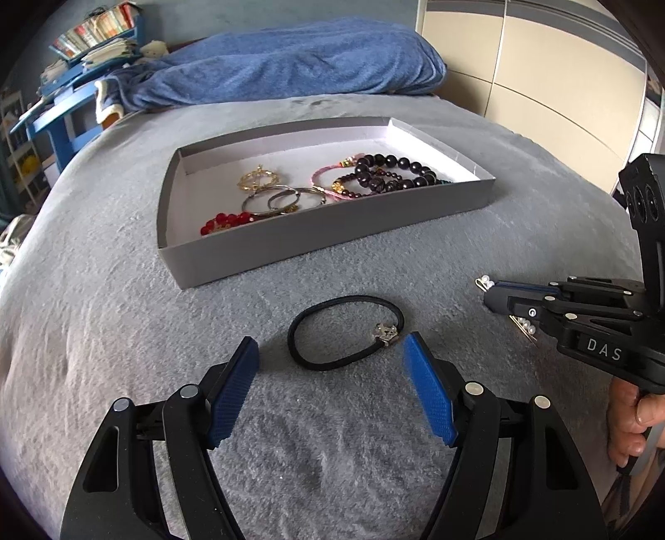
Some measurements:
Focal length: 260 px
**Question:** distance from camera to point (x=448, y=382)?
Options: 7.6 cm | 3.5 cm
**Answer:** 7.6 cm

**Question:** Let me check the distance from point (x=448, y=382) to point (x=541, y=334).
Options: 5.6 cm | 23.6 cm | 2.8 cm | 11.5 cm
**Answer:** 11.5 cm

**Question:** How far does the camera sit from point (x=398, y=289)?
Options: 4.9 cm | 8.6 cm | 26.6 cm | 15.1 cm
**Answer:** 15.1 cm

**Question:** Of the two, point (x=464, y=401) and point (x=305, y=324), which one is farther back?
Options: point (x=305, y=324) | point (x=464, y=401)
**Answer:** point (x=305, y=324)

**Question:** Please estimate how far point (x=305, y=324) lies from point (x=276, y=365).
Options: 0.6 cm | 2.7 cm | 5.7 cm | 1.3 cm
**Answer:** 2.7 cm

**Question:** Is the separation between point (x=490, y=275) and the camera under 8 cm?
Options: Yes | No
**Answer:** No

